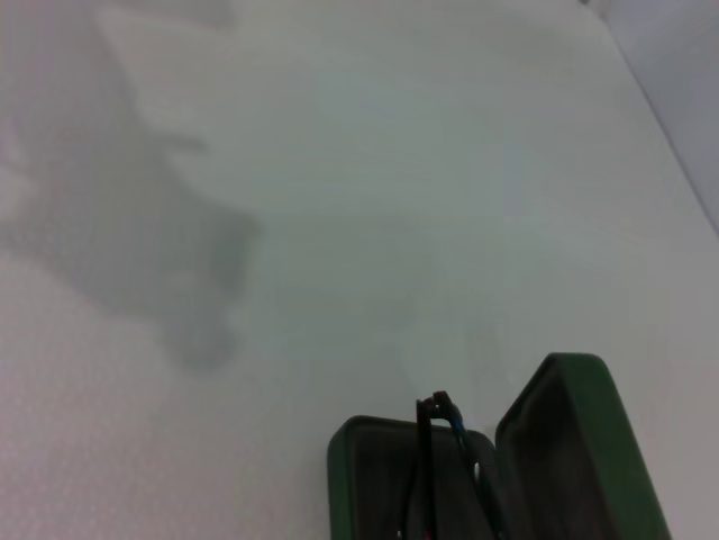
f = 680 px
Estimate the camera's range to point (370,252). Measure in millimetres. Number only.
319
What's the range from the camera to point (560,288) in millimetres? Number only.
374
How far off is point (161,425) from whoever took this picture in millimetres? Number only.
222
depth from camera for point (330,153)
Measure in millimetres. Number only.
343
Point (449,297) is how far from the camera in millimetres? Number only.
327
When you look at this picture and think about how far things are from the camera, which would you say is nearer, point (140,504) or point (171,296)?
point (140,504)
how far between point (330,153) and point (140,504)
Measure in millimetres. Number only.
195
